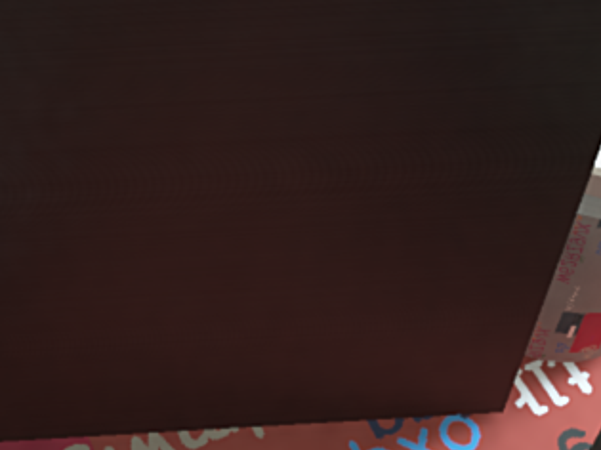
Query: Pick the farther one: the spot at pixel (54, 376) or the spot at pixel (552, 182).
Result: The spot at pixel (54, 376), it's more distant.
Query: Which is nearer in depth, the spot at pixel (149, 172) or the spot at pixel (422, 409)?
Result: The spot at pixel (149, 172) is nearer the lens.
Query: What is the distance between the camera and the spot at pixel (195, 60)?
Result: Estimated at 26.9 centimeters.
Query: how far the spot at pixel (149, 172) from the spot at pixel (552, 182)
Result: Estimated: 12.2 centimeters.
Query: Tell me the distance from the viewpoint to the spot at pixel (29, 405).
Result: The depth is 40.7 centimeters.
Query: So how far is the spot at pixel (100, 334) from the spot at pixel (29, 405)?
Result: Just about 6.0 centimeters.
